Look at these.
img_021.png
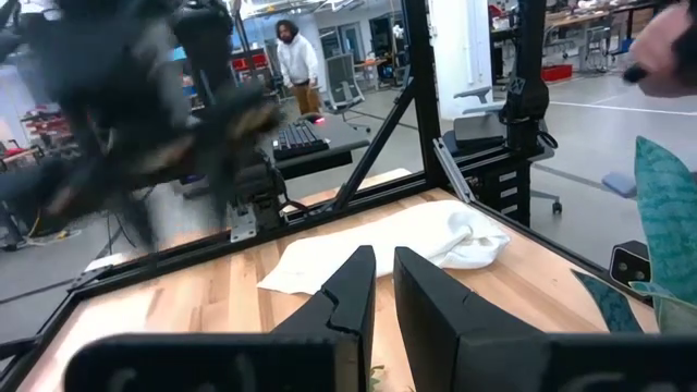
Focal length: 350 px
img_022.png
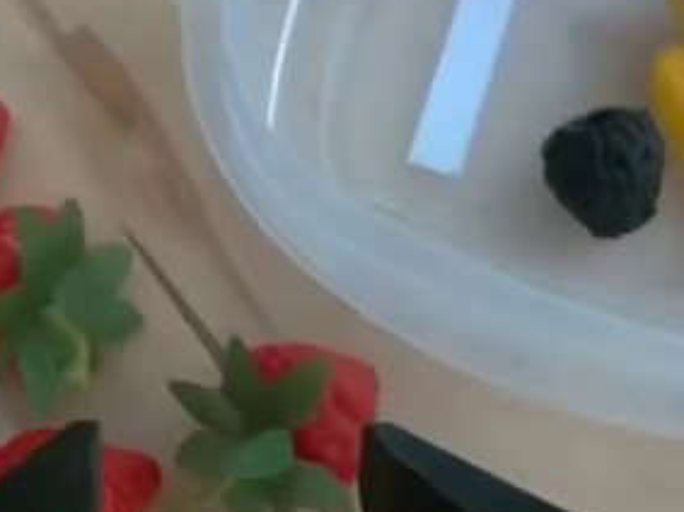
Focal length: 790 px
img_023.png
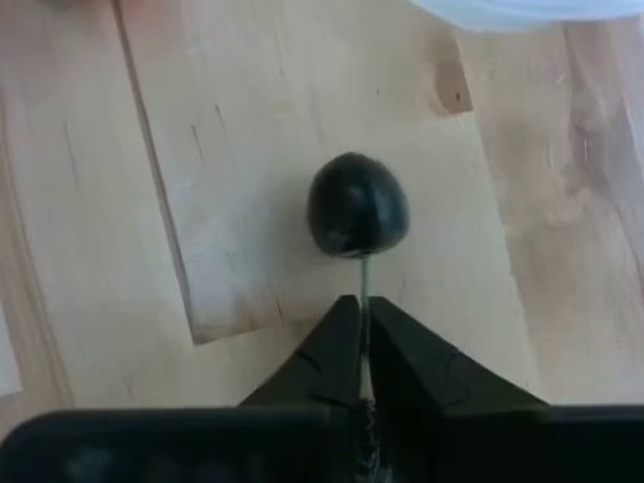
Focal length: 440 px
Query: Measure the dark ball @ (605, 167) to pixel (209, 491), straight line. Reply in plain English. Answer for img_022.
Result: Around 0.3 feet.
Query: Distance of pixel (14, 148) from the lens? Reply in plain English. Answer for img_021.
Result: It's roughly 11.2 feet from the lens.
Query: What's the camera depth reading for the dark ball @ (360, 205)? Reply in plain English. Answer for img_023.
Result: Around 0.3 feet.
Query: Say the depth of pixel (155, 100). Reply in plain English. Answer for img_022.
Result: Somewhere near 0.6 feet.
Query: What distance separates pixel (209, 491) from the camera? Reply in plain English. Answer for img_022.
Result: Around 0.5 feet.
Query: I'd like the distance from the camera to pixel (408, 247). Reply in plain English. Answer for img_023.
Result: Close to 0.4 feet.
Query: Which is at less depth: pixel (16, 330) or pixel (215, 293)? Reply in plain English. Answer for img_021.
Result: Pixel (215, 293) is closest.
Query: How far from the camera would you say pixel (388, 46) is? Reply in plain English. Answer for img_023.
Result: It's roughly 0.4 feet from the lens.
